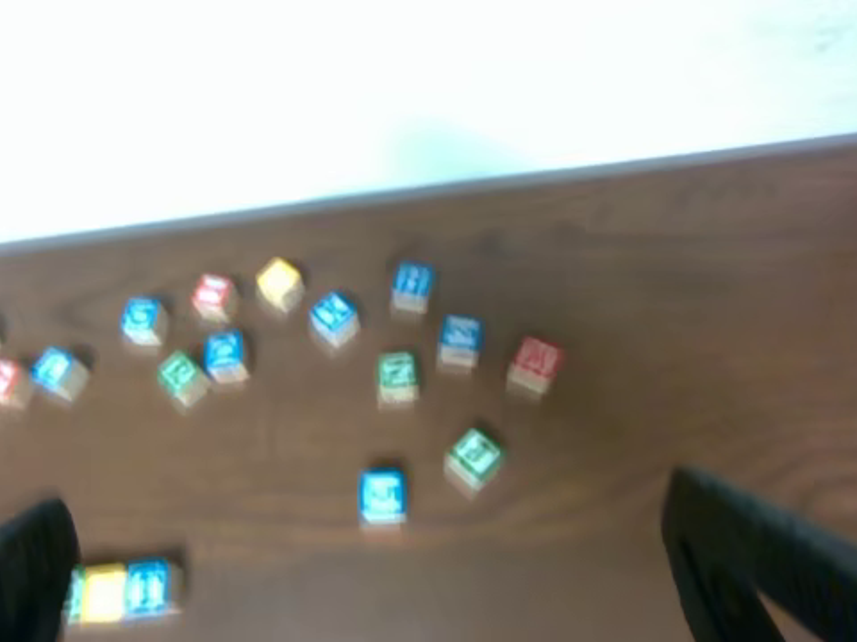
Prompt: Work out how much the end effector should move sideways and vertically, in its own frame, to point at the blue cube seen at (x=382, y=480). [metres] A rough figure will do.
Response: 0.02 right; 0.21 down

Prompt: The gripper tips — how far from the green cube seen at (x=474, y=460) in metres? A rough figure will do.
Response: 0.35

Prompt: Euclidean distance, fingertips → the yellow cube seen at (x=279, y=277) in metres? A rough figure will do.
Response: 0.45

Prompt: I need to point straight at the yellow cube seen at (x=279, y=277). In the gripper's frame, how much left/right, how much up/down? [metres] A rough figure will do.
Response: 0.07 left; 0.11 down

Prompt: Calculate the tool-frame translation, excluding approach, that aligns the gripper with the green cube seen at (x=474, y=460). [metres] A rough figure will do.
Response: 0.09 right; 0.20 down

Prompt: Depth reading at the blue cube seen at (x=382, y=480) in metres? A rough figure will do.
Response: 0.43

